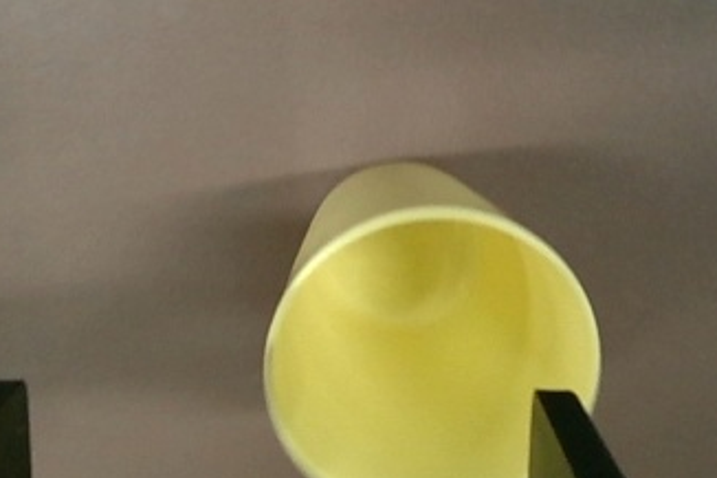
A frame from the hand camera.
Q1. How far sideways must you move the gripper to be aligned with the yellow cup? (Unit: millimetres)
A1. Right 40 mm.

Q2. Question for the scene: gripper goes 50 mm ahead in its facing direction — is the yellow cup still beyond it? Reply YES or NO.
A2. YES.

